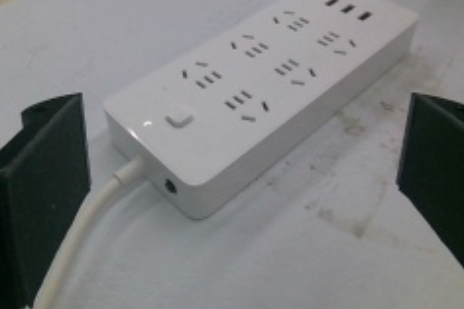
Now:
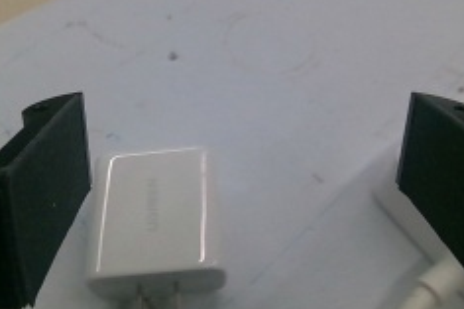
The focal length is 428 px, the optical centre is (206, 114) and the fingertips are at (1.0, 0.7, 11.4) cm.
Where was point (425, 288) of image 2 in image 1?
[115, 177]
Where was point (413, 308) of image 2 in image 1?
[103, 189]
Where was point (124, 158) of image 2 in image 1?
out of view
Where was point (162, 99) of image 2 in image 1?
out of view
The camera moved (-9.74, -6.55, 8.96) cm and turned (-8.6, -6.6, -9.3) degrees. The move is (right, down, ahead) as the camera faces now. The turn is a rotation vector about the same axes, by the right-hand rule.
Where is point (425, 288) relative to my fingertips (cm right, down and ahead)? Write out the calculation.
Same point in image 1: (115, 177)
Lens distortion: small
With the camera's turn undone = (115, 177) rotated by (8.6, 6.6, 9.3) degrees = (162, 101)
Disparity in x = 162 - 425 = -263 px
Pixels from centre = 162 - 206 = -44 px
Depth = (focal length × move right - pixels from centre × move ahead) / disparity = (428 × (-9.74) - (-44) × 8.96) / (-263) = (-4168.72 - (-394.24)) / (-263) = -3774.48 / (-263) = 14.4 cm
Right of the camera = (x - centre x) × depth / focal length = (425 - 206) × 14.4 / 428 = 7.4 cm
Down from the camera = (y - centre y) × depth / focal length = (288 - 114) × 14.4 / 428 = 5.9 cm
From the fingertips = (right, down, depth) - fingertips = (7.4, 5.9, 14.4) - (1.0, 0.7, 11.4) = (6.4, 5.2, 3.0) cm
Is that point where the fingertips would close? no
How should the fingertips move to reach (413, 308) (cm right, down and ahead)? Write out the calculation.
Same point in image 1: (103, 189)
Lens distortion: small
With the camera's turn undone = (103, 189) rotated by (8.6, 6.6, 9.3) degrees = (150, 110)
Disparity in x = 150 - 413 = -263 px
Pixels from centre = 150 - 206 = -56 px
Depth = (focal length × move right - pixels from centre × move ahead) / disparity = (428 × (-9.74) - (-56) × 8.96) / (-263) = (-4168.72 - (-501.76)) / (-263) = -3666.96 / (-263) = 13.9 cm
Right of the camera = (x - centre x) × depth / focal length = (413 - 206) × 13.9 / 428 = 6.7 cm
Down from the camera = (y - centre y) × depth / focal length = (308 - 114) × 13.9 / 428 = 6.3 cm
From the fingertips = (right, down, depth) - fingertips = (6.7, 6.3, 13.9) - (1.0, 0.7, 11.4) = (5.7, 5.6, 2.5) cm
Is that point where the fingertips would close? no
